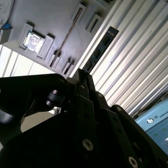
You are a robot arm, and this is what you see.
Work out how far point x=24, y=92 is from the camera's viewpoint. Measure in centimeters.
7.9 cm
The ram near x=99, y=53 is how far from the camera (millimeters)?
150 mm
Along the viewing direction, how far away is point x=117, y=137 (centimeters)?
7.5 cm
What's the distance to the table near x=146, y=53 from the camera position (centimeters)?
32.3 cm
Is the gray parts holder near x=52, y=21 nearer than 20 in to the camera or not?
Yes
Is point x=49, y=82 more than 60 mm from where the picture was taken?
Yes
